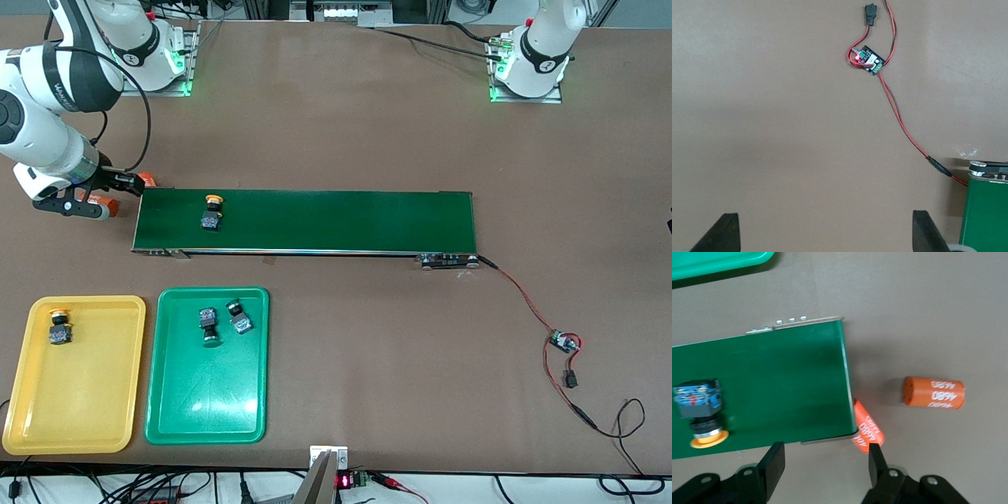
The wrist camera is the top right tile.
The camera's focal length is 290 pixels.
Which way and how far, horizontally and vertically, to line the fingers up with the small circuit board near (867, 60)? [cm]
Move 4.9 centimetres right and 11.7 centimetres up to align with the small circuit board near (867, 60).
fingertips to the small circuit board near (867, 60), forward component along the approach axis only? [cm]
Estimated 39.1 centimetres.
